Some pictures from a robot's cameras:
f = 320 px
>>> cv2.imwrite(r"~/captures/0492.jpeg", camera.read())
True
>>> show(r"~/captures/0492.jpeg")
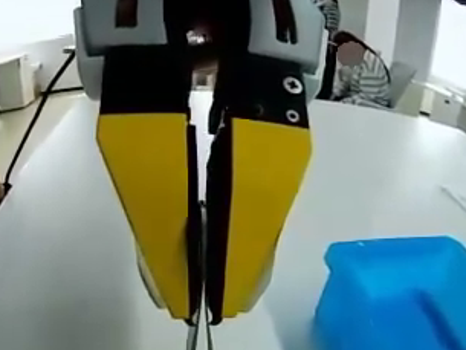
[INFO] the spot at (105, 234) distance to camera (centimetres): 24.2
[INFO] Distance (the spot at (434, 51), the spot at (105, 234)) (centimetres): 521.8
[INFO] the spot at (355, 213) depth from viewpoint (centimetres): 31.2
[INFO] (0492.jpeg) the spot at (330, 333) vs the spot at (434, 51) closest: spot at (330, 333)
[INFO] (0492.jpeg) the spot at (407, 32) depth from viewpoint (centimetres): 345.0
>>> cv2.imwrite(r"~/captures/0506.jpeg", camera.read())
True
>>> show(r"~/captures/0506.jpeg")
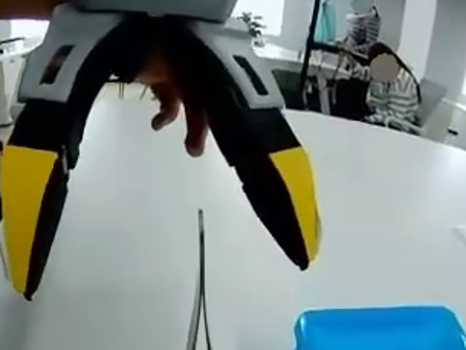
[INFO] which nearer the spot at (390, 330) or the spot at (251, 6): spot at (390, 330)
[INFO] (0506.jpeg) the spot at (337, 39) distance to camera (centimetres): 175.6
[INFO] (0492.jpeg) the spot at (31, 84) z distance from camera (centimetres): 362.4
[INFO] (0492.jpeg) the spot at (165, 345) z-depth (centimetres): 15.7
